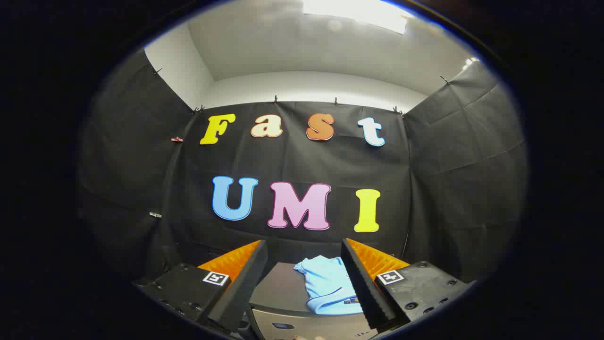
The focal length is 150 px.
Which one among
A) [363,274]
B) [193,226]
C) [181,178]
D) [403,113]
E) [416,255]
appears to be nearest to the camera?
[363,274]

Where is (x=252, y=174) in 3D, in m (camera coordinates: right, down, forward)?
(-0.332, -0.010, 0.913)

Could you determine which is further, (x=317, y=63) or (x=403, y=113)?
(x=317, y=63)

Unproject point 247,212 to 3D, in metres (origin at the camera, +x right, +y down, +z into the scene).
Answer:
(-0.344, 0.240, 0.834)

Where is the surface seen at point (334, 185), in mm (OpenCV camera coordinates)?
(164, 63, 888)

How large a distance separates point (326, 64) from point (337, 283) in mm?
2325

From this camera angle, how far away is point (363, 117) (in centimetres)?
105.2

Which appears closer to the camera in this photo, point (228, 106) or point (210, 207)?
point (210, 207)

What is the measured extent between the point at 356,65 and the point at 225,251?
259.0 cm

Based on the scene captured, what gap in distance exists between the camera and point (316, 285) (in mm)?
298

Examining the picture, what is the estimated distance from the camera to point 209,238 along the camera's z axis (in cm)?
76.2

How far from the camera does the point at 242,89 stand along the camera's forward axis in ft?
4.745

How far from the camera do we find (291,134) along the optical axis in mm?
1006

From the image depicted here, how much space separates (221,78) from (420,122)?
2519 millimetres

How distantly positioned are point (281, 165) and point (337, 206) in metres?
0.430

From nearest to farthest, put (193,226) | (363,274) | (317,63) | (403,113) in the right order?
(363,274) → (193,226) → (403,113) → (317,63)

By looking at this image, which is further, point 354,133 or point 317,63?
point 317,63

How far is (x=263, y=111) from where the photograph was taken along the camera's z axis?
109.3 cm

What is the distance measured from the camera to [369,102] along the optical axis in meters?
1.319

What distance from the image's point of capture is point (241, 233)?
0.787 metres

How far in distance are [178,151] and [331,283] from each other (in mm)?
1443

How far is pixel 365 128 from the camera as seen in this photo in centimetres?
101.3

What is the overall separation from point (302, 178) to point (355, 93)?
1.304 m
